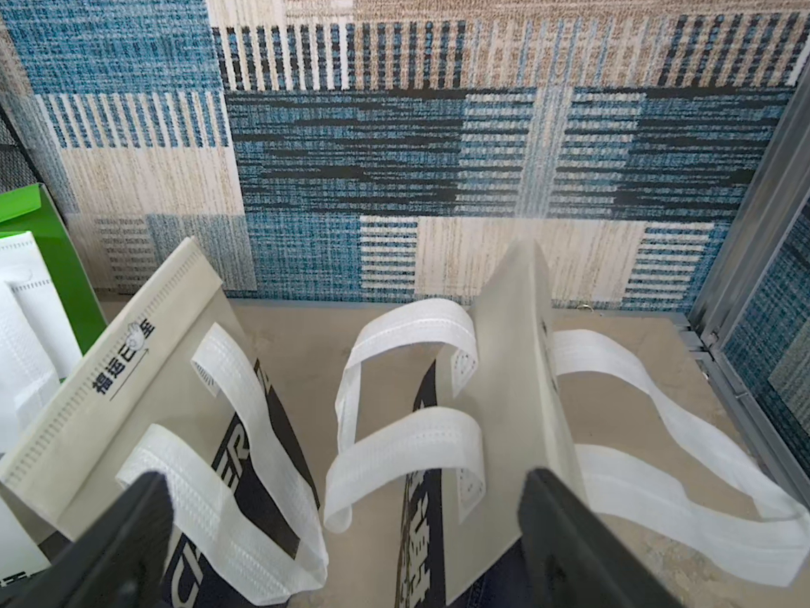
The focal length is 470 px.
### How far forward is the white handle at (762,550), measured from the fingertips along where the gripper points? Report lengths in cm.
roughly 6.3 cm

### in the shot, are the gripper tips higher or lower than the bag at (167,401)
lower

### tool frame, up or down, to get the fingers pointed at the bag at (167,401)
down

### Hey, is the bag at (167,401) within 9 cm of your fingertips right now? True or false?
false

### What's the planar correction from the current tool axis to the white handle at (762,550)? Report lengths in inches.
right 6.9 in, down 4.5 in

